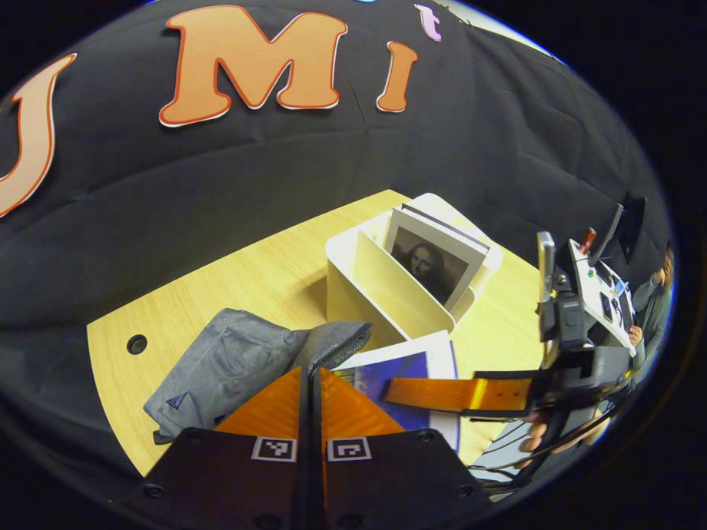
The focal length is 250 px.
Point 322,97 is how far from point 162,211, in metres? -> around 0.434m
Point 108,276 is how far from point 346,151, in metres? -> around 0.693m
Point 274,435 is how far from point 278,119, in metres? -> around 0.538m
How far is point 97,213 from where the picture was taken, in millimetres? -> around 238mm
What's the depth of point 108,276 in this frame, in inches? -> around 12.7in
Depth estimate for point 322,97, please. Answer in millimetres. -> around 423mm
